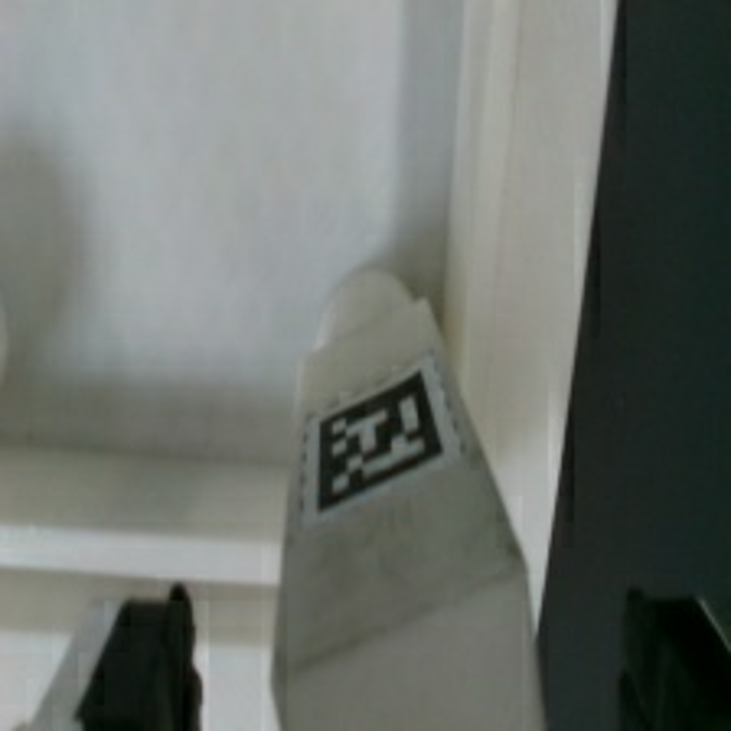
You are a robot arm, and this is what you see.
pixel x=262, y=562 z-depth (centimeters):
13.0
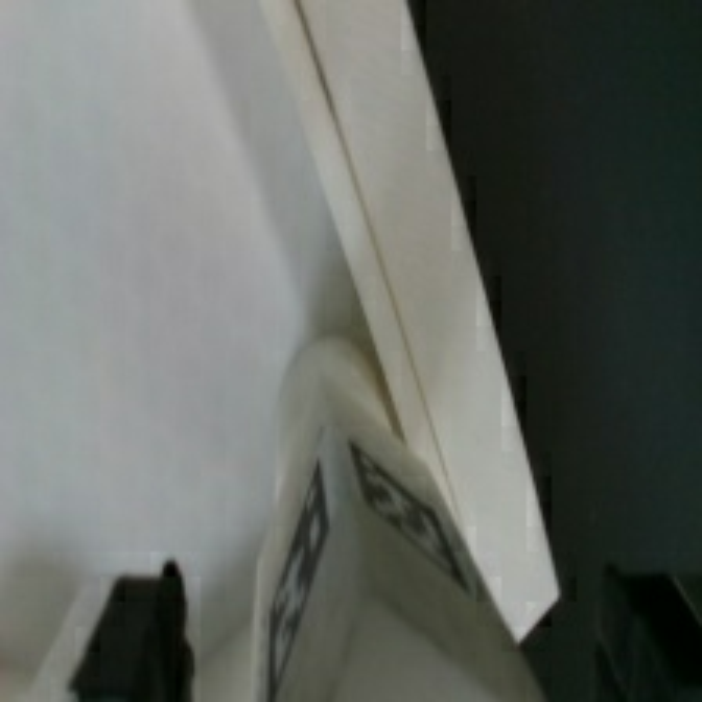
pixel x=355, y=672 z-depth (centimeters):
5.8
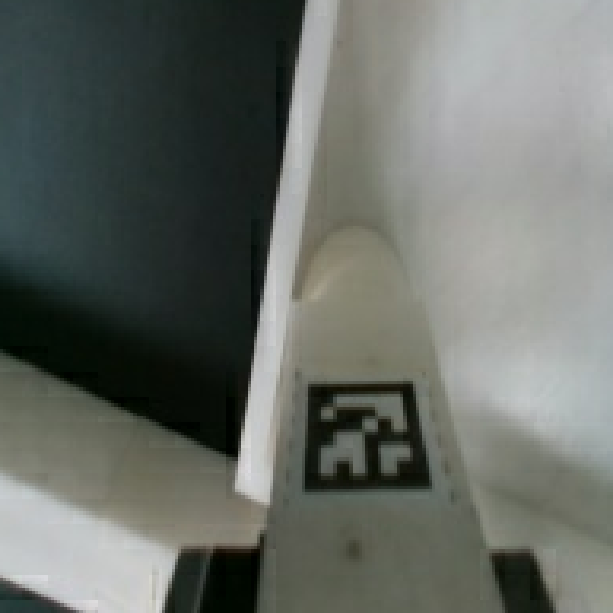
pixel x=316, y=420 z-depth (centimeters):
8.1
